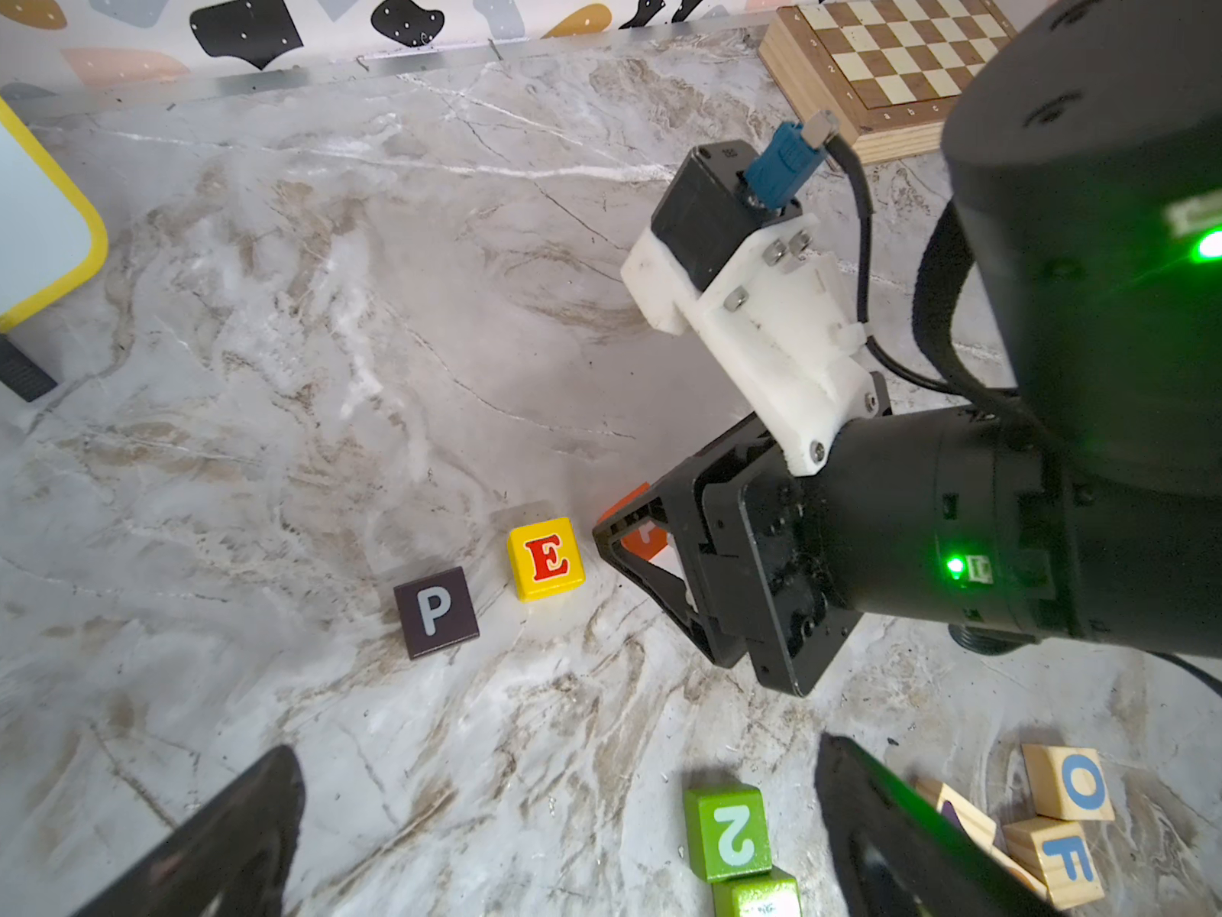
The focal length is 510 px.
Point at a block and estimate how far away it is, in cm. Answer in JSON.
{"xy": [723, 813], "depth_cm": 21.4}
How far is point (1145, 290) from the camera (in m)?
0.063
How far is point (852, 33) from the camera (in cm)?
39.7
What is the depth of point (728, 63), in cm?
40.4
